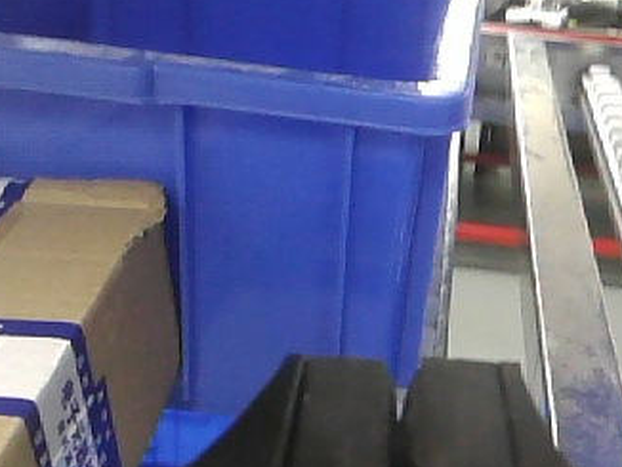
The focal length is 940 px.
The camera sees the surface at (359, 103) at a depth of 13.1 inches.
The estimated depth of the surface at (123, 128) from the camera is 14.4 inches.
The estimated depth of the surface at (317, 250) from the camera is 15.0 inches.
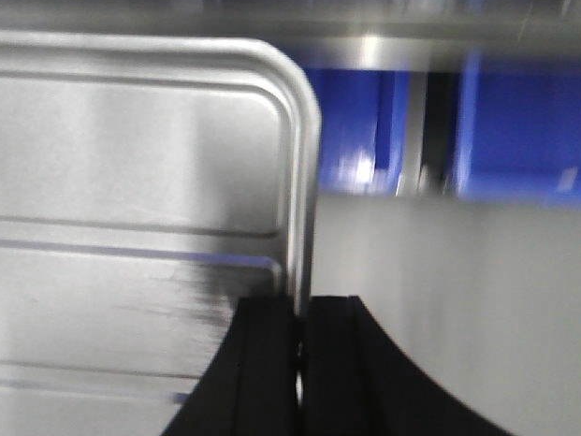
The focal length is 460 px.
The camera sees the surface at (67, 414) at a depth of 5.2 inches.
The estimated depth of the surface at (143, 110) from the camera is 4.5 inches.
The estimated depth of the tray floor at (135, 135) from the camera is 4.5 inches.
